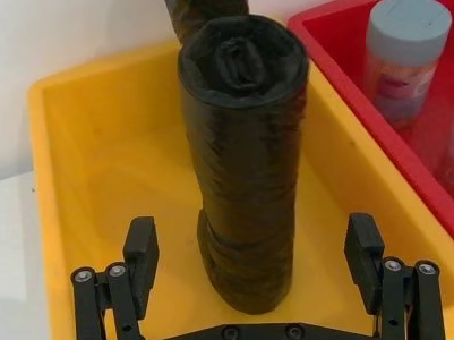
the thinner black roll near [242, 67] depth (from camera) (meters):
0.14
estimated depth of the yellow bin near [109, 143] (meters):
0.35
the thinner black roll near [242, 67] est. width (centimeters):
4
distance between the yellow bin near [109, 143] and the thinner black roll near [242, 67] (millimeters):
228
